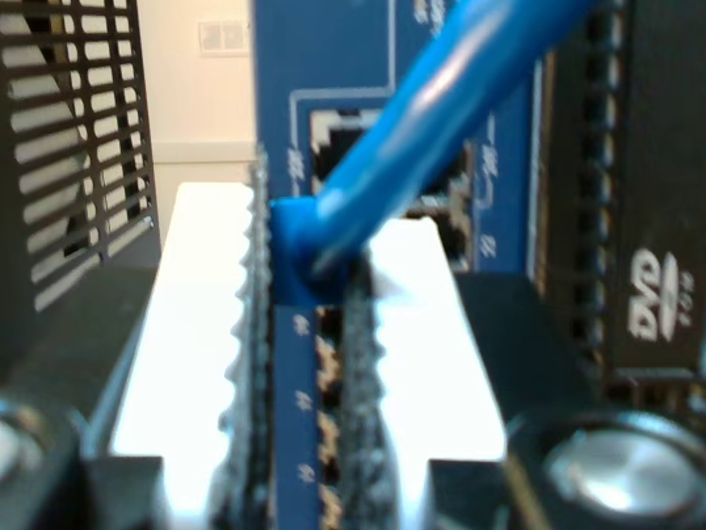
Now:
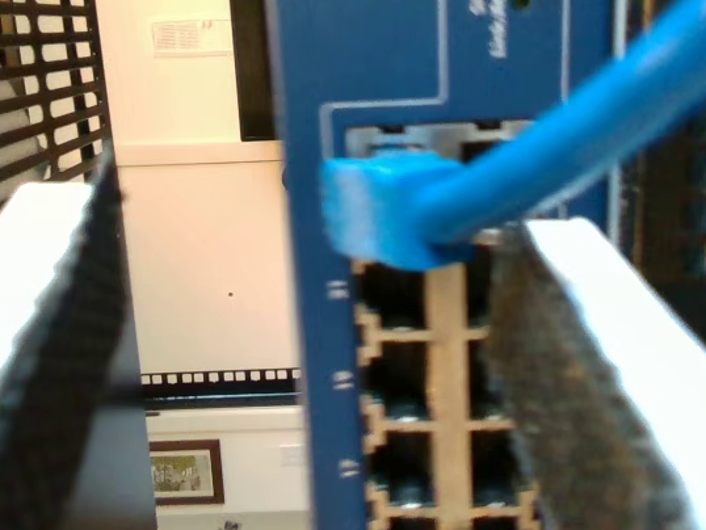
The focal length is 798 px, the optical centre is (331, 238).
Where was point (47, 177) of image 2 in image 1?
[87, 166]
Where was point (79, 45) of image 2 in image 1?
[121, 44]
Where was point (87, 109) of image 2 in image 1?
[126, 104]
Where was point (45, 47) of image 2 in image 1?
[88, 46]
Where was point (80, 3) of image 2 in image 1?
[123, 5]
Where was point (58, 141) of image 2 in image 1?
[98, 132]
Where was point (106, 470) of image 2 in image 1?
hidden
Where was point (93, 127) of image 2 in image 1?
[132, 121]
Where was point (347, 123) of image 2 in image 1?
[311, 108]
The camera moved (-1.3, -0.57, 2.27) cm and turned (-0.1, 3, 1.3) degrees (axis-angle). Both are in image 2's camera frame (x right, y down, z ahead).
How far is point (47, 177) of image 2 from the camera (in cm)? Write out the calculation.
Match in image 1: (87, 166)
Lens distortion: small
Without the rotation = (87, 166) rotated by (0.1, -3, -1.3) degrees = (39, 169)
Shift in x = 39 - 47 = -8 px, too small to triangulate
Depth by eye: about 42.6 cm
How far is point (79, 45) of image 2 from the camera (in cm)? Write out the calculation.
Match in image 1: (121, 44)
Lens distortion: small
Without the rotation = (121, 44) rotated by (0.1, -3, -1.3) degrees = (71, 45)
Shift in x = 71 - 79 = -8 px, too small to triangulate
Depth by eye: about 48.9 cm
